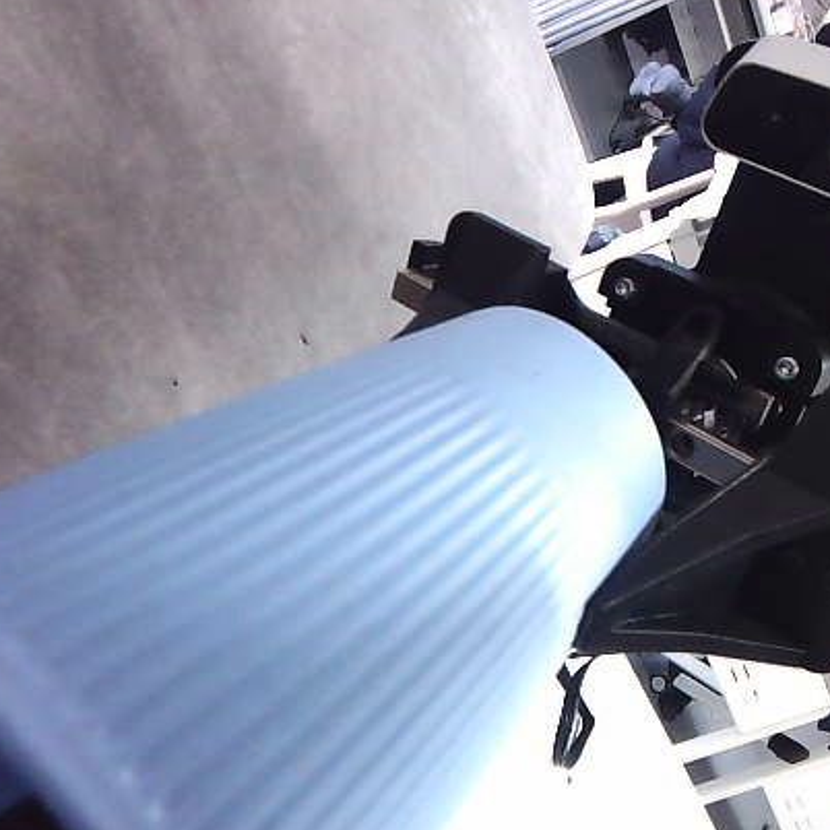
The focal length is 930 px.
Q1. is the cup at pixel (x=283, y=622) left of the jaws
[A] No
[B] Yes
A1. B

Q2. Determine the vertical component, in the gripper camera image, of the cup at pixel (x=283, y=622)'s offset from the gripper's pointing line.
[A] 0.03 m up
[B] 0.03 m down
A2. A

